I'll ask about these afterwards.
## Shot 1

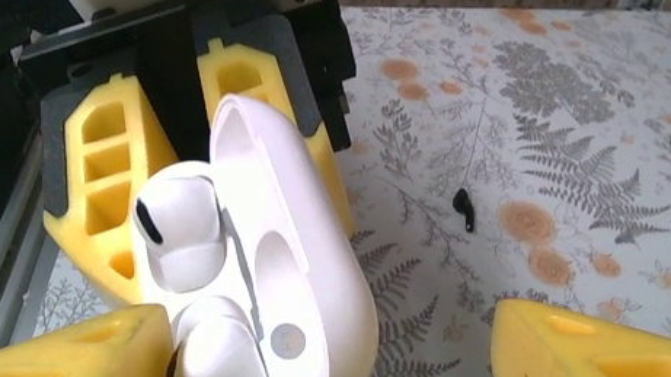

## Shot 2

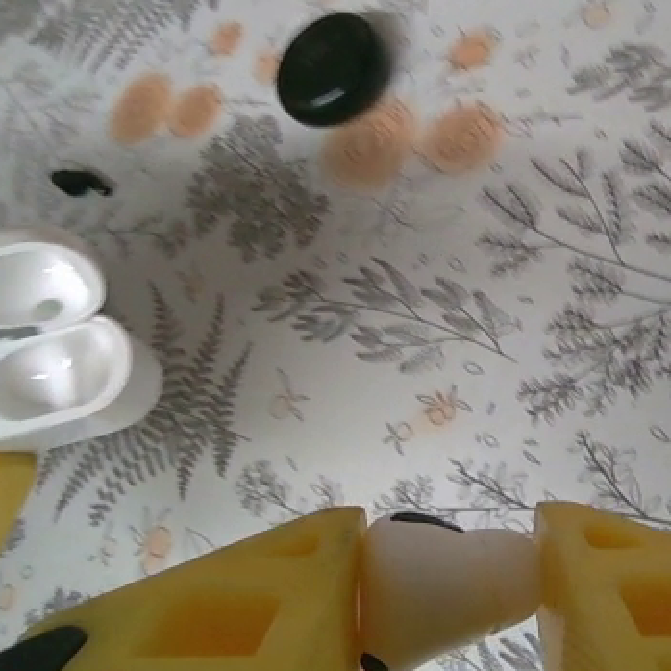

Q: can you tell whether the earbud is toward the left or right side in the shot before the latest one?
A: left
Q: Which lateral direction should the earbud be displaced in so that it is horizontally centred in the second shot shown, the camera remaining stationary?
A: left
